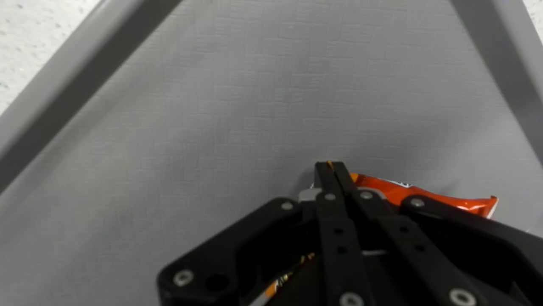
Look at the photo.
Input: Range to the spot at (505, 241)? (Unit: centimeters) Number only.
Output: 9.6
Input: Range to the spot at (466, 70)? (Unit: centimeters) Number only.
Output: 17.2
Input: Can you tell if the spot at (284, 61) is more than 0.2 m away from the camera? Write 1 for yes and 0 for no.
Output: 0
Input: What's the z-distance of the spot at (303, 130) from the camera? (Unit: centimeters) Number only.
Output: 17.7
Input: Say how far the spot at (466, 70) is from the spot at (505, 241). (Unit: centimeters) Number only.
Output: 11.1
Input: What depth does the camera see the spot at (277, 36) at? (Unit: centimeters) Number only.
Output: 15.6
